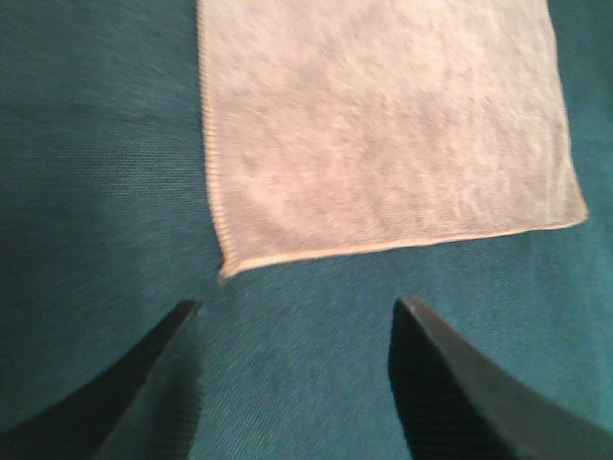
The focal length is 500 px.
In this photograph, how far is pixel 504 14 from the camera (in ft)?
1.25

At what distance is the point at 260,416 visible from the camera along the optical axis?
23.7 centimetres

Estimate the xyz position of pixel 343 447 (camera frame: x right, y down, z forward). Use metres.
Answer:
(0.019, 0.111, 0.263)

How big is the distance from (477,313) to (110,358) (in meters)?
0.23

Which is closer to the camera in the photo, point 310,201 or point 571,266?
point 310,201

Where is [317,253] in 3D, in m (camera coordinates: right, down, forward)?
(0.006, 0.012, 0.264)

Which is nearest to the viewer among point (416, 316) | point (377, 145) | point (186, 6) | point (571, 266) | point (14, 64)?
point (416, 316)

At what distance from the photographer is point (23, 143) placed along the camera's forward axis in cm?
18.9

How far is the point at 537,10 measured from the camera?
0.41 m

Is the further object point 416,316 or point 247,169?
point 247,169

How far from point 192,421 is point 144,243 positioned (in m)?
0.12

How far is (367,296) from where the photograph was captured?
0.28 meters

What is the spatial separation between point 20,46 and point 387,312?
22.0cm

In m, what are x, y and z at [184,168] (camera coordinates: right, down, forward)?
(-0.056, -0.028, 0.224)

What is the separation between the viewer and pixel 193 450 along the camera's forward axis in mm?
218

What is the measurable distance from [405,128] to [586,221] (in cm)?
21.3

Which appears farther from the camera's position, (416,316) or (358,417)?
(358,417)

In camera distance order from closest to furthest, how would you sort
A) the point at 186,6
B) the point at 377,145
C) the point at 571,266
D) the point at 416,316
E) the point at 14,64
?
the point at 416,316
the point at 14,64
the point at 186,6
the point at 377,145
the point at 571,266

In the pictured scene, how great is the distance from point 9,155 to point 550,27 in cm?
41.9

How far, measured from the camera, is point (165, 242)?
21.7 cm

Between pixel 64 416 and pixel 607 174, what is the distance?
1.614 feet

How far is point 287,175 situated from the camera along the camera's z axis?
25.6 centimetres

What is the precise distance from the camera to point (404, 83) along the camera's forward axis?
1.024 feet
